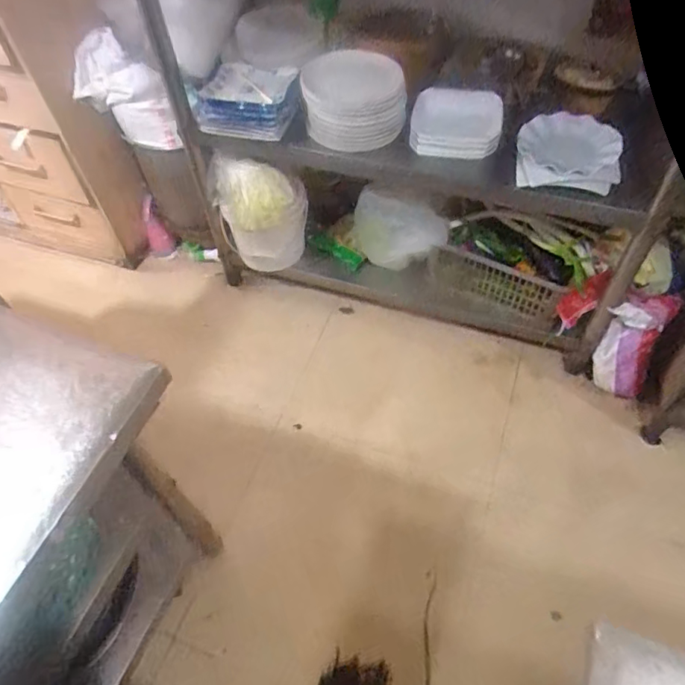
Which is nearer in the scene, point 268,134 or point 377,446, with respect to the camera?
point 268,134

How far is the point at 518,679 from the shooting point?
114.3cm

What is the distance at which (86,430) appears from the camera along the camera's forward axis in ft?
2.19

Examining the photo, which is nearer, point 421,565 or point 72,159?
point 421,565

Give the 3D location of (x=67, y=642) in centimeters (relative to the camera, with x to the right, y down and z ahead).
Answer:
(-41.3, 45.0, 81.6)

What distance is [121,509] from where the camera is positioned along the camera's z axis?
3.031 feet

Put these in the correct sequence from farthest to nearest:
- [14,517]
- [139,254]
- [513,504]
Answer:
[139,254]
[513,504]
[14,517]

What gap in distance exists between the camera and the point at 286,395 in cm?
162.1

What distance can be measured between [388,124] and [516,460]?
3.171 ft

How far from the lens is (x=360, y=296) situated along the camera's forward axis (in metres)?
1.74

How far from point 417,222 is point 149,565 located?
1.10 m

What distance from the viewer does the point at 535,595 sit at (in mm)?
1266

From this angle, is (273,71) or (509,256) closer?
(273,71)

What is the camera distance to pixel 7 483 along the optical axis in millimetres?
626

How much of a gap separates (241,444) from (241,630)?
0.47 meters

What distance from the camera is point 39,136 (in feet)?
4.78

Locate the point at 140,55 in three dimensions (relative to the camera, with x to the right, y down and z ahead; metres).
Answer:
(-0.501, -0.712, 1.348)

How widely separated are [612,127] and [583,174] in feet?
0.71

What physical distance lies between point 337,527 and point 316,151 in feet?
3.26

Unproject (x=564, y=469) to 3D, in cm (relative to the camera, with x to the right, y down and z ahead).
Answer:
(61.9, 35.5, 151.5)

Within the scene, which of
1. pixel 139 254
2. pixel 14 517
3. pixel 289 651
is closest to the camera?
pixel 14 517

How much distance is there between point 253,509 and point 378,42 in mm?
1231

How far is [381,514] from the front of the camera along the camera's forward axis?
1.46 metres
